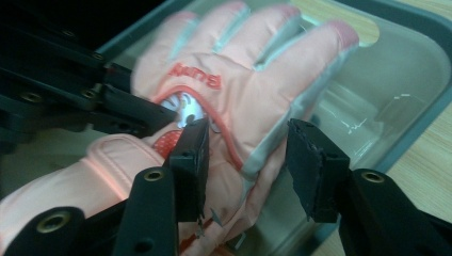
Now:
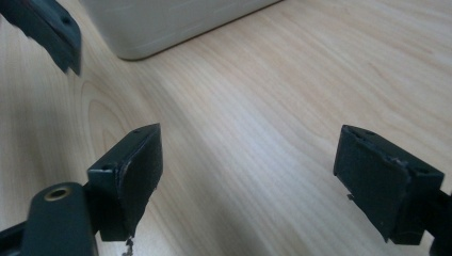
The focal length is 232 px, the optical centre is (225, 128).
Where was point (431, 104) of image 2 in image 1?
out of view
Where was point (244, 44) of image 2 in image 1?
out of view
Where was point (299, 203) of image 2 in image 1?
out of view
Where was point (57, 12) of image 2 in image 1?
moved
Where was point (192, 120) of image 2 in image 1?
out of view
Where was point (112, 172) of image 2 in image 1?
on the gripper
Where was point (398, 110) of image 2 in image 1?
out of view
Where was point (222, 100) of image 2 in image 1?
out of view
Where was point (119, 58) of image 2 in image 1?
out of view
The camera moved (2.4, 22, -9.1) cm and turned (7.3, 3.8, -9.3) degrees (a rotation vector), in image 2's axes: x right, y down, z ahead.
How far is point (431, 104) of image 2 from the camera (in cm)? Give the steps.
Same point in image 1: out of view, so can't triangulate
Depth ~ 18.0 cm
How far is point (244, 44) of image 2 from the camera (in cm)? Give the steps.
Same point in image 1: out of view, so can't triangulate
Depth ~ 23.4 cm
